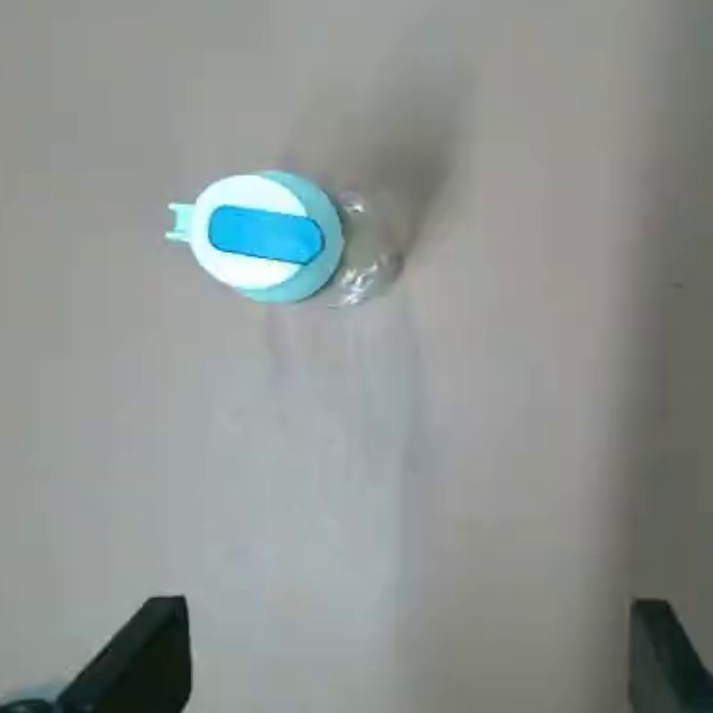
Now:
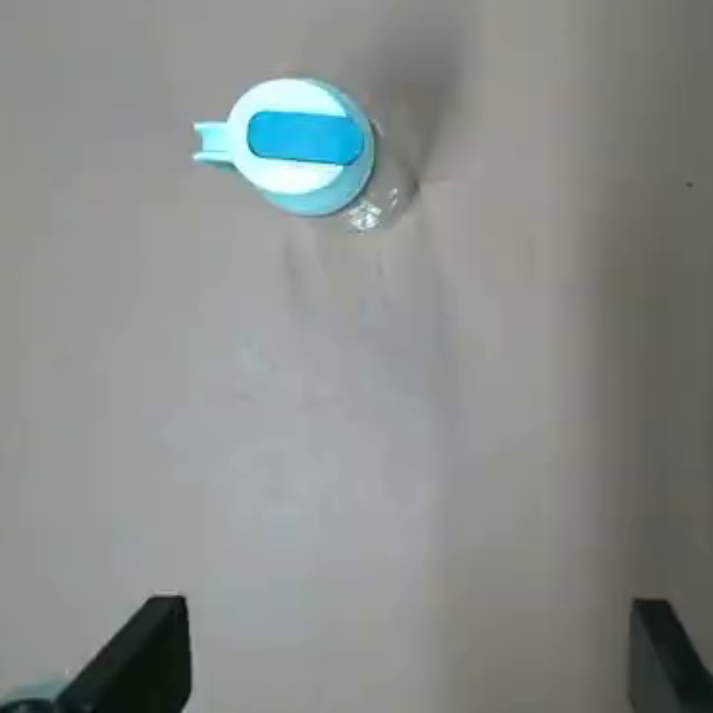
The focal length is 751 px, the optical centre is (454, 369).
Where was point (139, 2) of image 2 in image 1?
[146, 67]
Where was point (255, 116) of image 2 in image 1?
[217, 210]
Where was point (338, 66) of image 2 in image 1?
[333, 142]
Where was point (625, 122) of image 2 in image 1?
[615, 217]
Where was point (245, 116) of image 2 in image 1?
[208, 209]
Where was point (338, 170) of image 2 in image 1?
[295, 268]
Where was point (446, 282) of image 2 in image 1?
[424, 362]
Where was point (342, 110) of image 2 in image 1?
[303, 210]
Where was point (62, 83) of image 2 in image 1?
[66, 139]
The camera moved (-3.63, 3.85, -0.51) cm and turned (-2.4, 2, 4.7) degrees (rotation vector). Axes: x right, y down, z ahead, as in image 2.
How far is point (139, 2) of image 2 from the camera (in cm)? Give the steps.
Same point in image 1: (146, 67)
Lens distortion: small
Corrected for the turn = (146, 67) rotated by (2.4, -2, -4.7) degrees = (83, 53)
Shift in x = 83 - 139 = -56 px
Pixels from centre = 83 - 454 = -371 px
Depth = (focal length * move right - pixels from centre * move ahead) / shift = (751 * (-3.63) - (-371) * (-0.51)) / (-56) = (-2726.13 - 189.21) / (-56) = -2915.34 / (-56) = 52.1 cm
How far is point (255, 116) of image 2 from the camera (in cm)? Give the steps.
Same point in image 1: (217, 210)
Lens distortion: small
Corrected for the turn = (217, 210) rotated by (2.4, -2, -4.7) degrees = (172, 196)
Shift in x = 172 - 255 = -83 px
Pixels from centre = 172 - 454 = -282 px
Depth = (focal length * move right - pixels from centre * move ahead) / shift = (751 * (-3.63) - (-282) * (-0.51)) / (-83) = (-2726.13 - 143.82) / (-83) = -2869.95 / (-83) = 34.6 cm
